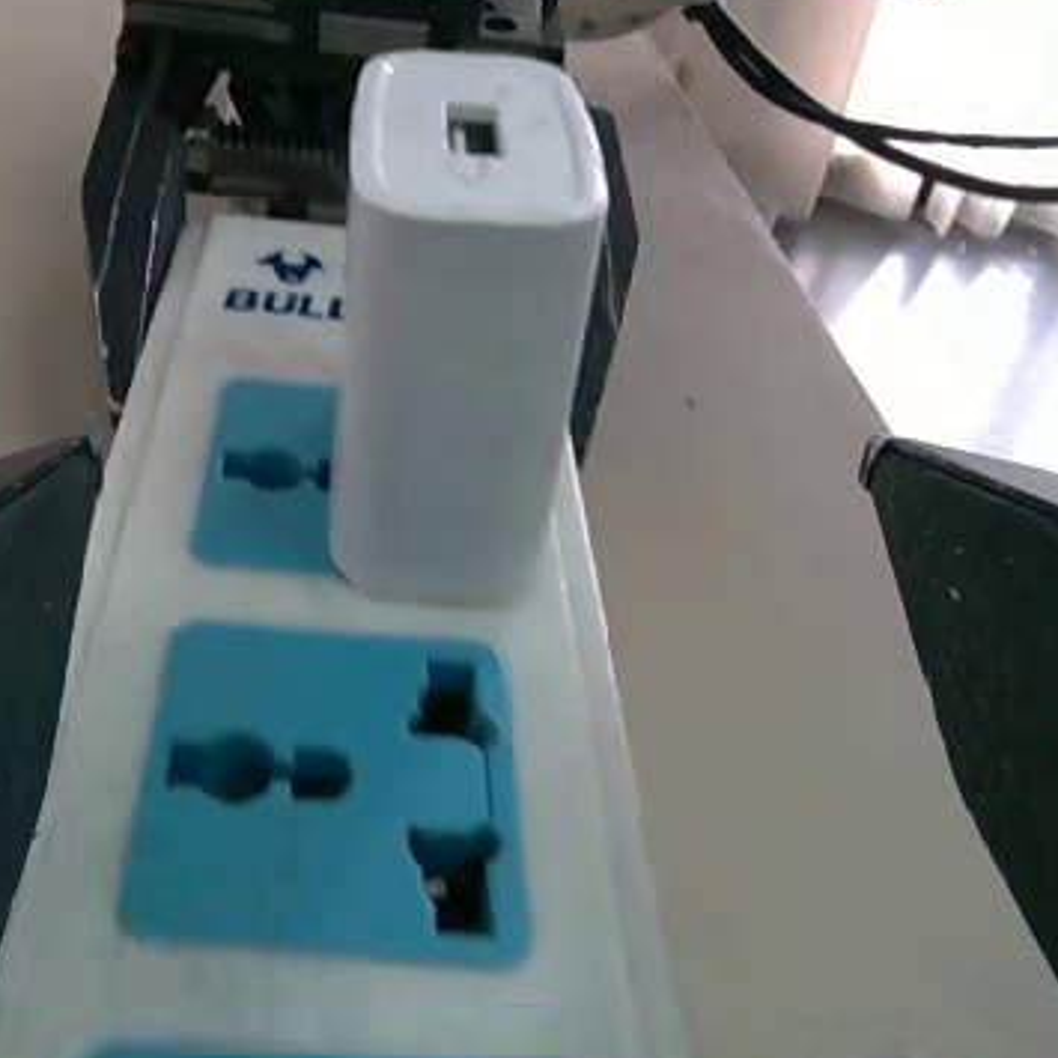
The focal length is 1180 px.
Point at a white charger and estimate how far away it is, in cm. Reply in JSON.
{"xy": [466, 314], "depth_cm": 10.7}
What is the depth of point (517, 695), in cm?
11.5
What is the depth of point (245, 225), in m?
0.19
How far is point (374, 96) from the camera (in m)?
0.12
